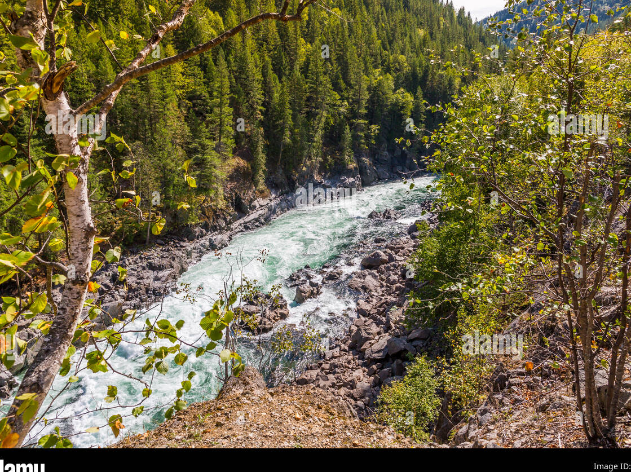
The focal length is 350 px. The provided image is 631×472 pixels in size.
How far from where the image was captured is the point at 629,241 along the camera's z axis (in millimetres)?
2967

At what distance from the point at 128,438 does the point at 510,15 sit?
24.1 ft

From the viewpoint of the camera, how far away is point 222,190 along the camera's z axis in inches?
1018

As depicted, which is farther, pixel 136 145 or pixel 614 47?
pixel 136 145

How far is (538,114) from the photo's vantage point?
3.51m

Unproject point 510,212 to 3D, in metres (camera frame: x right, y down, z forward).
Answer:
(4.66, -0.57, 8.12)

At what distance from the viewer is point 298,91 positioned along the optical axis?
36154 mm

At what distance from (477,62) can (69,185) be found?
12.2 feet

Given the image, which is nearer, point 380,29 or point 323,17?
point 323,17

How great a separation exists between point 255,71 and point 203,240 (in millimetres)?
18783

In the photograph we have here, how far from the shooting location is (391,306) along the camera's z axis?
561 inches

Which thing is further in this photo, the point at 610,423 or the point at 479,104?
the point at 479,104

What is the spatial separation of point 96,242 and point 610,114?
4.56 meters

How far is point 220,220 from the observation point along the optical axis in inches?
985

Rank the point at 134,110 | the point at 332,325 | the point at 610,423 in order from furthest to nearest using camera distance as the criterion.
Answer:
the point at 134,110 > the point at 332,325 > the point at 610,423

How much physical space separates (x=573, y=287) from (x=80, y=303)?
400 cm

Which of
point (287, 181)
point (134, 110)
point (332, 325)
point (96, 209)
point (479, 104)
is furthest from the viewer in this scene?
point (287, 181)

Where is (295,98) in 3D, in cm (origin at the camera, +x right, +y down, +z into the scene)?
(-203, -1443, 3610)

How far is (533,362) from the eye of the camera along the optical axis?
677 centimetres

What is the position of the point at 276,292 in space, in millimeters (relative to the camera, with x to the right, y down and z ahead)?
(-1670, 2420, 15022)

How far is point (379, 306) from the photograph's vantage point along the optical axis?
14.4m

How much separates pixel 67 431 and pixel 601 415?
10877 mm

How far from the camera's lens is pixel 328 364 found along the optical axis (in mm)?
11273
